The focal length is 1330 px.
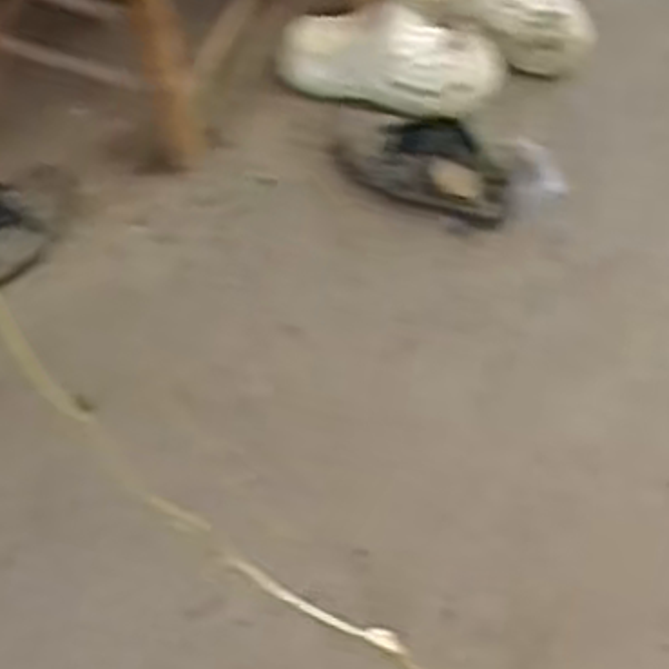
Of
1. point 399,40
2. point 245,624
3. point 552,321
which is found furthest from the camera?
point 399,40

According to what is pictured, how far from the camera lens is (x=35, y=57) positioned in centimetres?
163.0

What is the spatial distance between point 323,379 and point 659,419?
36.8cm

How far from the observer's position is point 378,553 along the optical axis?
1.345 m

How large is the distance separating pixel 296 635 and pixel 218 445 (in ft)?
0.797

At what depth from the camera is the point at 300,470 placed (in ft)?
4.649

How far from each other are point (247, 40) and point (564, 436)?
0.647m

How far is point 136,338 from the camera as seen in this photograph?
150.3cm

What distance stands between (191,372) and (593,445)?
0.447 m

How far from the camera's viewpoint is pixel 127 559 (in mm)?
1367

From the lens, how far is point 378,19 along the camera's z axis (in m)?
1.624

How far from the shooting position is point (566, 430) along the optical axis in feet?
4.577

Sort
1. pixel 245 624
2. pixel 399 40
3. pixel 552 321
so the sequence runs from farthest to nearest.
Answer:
pixel 399 40, pixel 552 321, pixel 245 624

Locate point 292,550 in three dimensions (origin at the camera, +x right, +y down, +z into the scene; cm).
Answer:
(-4.2, 21.9, 134.6)

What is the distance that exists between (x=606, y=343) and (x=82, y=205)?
24.13 inches

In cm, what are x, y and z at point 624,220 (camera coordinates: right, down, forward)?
(34.6, -13.6, 157.5)

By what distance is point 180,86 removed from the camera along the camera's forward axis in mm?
1616

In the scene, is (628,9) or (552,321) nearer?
(552,321)

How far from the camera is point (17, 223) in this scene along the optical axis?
5.013 ft

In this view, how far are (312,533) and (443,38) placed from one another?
629 mm

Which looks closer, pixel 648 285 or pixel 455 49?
pixel 648 285

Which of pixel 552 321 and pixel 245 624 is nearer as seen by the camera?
pixel 245 624

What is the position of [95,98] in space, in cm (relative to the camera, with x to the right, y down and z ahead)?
(-28.7, -28.4, 165.4)
